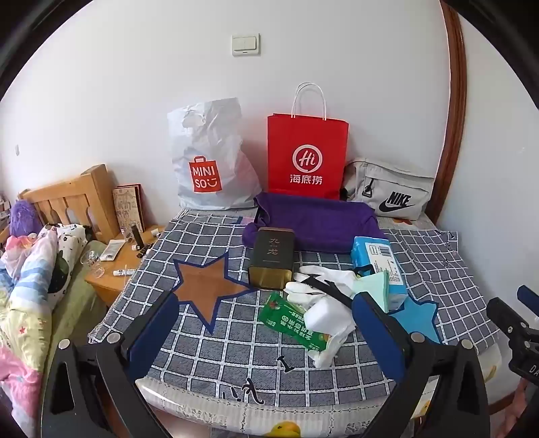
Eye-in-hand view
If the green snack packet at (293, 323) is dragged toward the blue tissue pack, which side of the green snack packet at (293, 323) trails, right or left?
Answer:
left
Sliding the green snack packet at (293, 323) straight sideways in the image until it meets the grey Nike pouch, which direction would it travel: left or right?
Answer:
right
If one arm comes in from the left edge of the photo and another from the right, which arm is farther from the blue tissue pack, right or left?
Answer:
left
